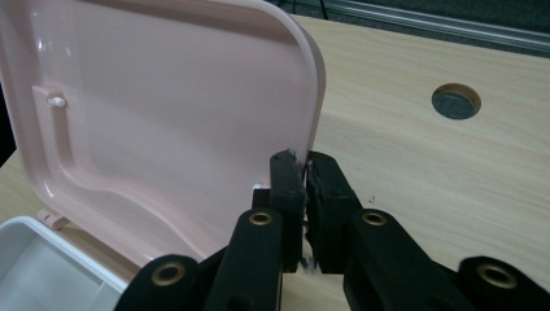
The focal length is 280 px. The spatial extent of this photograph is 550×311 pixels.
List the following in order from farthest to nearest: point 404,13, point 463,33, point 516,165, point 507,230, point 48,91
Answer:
point 404,13 → point 463,33 → point 516,165 → point 507,230 → point 48,91

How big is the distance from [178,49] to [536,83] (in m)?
0.369

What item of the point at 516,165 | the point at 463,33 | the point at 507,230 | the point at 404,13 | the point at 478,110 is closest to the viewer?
the point at 507,230

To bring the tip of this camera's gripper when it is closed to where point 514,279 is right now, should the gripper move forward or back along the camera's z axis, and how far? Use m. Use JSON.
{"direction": "back", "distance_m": 0.056}

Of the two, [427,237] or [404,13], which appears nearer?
[427,237]

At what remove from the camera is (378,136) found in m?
0.317

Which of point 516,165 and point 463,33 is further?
point 463,33

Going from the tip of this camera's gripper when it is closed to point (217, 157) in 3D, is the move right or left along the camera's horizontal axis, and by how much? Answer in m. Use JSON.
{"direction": "left", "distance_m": 0.046}

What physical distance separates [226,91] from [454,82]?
0.289 meters

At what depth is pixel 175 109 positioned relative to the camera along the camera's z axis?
0.620ft

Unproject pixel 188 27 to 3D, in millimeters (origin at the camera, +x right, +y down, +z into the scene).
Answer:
(-51, -76, 166)

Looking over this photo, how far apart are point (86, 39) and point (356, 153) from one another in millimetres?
267

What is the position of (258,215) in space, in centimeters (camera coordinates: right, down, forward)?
(-0.4, 1.6, 7.4)

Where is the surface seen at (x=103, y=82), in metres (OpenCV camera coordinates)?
(-0.129, -0.055, 0.211)

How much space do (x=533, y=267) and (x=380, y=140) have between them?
6.69 inches

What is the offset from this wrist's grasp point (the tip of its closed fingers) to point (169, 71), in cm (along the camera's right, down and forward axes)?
(-7.7, -6.1, 7.1)

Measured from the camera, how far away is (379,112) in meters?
0.329

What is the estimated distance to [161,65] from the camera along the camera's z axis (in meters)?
0.184

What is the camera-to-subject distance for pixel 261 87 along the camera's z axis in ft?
0.511

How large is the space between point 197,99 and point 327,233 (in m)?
0.133

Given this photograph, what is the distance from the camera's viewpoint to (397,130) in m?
0.316

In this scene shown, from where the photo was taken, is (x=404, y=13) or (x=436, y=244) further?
(x=404, y=13)

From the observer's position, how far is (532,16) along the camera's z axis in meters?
1.087

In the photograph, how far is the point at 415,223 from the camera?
27.3 cm

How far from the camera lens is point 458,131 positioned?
30.1 centimetres

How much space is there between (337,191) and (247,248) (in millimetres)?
32

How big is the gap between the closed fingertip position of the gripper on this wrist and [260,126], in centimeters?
5.9
